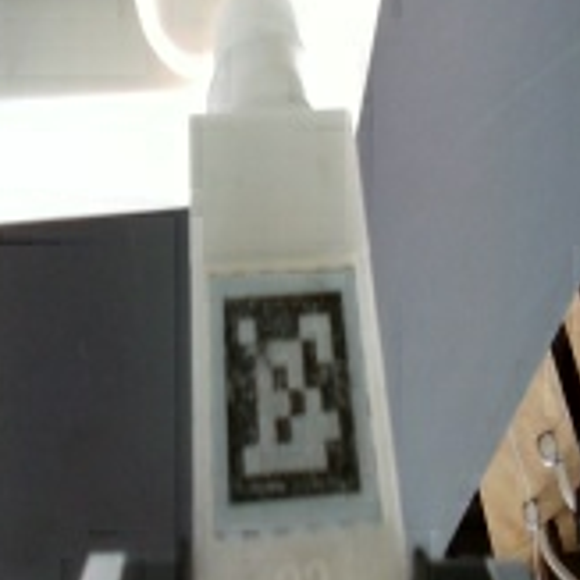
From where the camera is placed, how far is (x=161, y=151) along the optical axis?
0.159 m

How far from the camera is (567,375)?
2.254 ft

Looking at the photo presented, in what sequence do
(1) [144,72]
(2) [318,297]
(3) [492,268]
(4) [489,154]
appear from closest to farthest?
(2) [318,297] < (1) [144,72] < (4) [489,154] < (3) [492,268]

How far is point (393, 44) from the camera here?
195 mm

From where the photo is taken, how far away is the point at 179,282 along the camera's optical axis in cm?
23.5

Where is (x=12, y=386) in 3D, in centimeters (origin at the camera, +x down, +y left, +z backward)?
(2.4, 12.5, -24.9)

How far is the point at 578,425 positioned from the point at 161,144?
2.168ft

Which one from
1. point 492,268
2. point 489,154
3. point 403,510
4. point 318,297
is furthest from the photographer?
point 403,510

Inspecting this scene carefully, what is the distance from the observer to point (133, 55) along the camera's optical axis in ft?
0.500

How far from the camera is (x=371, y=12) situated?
149 millimetres

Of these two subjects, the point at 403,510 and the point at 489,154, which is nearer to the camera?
the point at 489,154

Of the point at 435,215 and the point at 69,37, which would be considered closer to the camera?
the point at 69,37

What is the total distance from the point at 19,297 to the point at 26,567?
0.505 ft

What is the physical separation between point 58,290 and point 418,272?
6.16 inches

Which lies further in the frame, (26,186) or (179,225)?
(179,225)

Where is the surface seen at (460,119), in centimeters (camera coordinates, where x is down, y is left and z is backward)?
(-3.7, -6.5, -21.8)

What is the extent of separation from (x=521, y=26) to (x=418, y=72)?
0.037 metres

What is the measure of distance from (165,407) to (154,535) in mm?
86

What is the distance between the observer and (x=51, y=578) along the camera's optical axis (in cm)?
34.8

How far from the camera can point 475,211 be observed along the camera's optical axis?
0.247 meters

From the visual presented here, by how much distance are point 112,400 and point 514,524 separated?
263.9 cm

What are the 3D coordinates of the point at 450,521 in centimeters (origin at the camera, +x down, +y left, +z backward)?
(9.5, -11.6, -41.5)

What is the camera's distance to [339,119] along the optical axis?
9.3 centimetres
